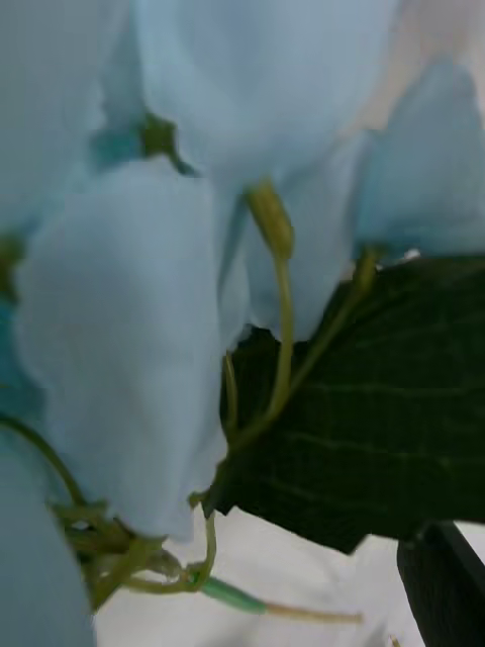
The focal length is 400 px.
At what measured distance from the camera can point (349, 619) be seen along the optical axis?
9.83 inches

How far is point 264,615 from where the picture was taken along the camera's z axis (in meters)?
0.195

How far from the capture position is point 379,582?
0.799ft

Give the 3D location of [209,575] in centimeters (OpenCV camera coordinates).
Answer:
(-1.1, 10.0, 15.7)

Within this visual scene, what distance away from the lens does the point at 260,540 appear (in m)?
0.161

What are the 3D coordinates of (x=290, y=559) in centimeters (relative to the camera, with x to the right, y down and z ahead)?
(2.4, 10.7, 18.0)

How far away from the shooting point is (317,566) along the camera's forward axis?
0.196 metres

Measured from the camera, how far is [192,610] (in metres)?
0.163

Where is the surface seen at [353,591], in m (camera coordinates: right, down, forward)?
(0.068, 0.157, 0.231)

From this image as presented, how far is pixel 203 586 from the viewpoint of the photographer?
15.9 cm

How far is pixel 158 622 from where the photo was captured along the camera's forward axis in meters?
0.156

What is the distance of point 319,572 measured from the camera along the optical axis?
0.199 metres
